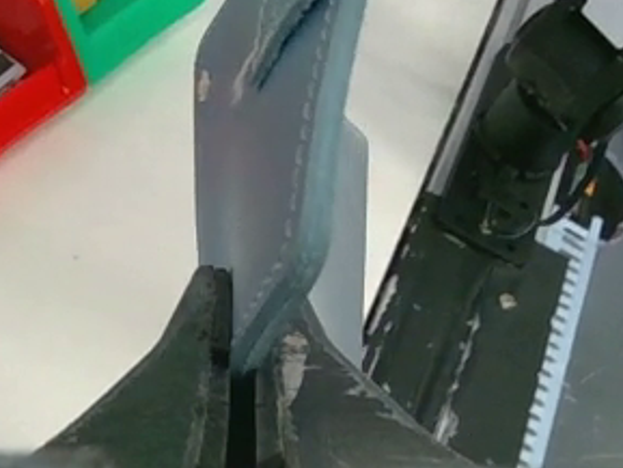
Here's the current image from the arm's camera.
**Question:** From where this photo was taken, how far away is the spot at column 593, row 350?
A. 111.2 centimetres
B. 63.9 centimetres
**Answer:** B

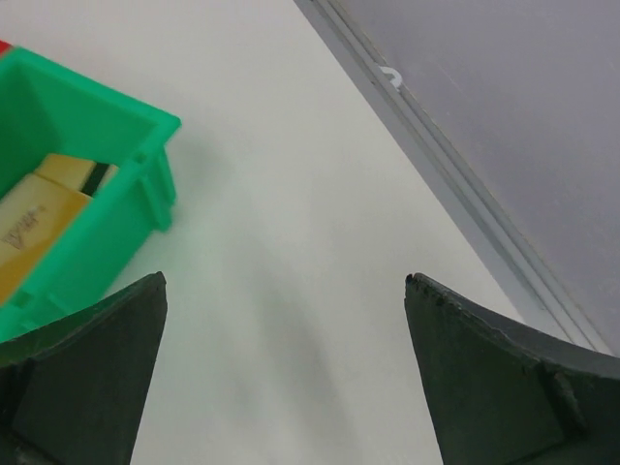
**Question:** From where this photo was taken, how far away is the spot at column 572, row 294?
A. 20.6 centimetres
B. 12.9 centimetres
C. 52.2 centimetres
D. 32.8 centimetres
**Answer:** D

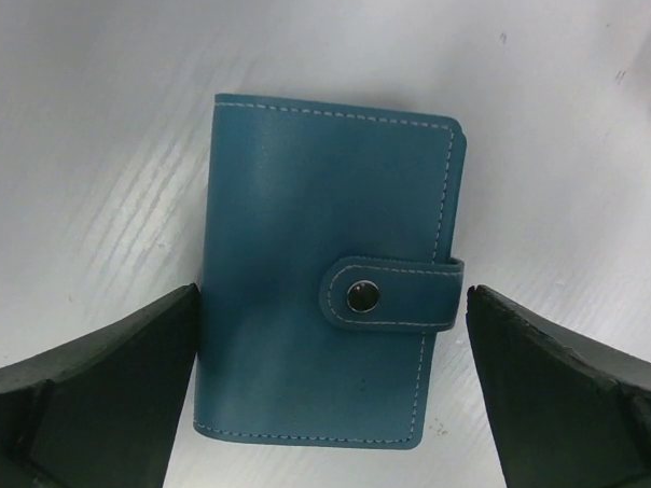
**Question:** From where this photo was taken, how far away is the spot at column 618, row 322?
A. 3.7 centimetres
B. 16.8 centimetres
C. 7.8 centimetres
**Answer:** B

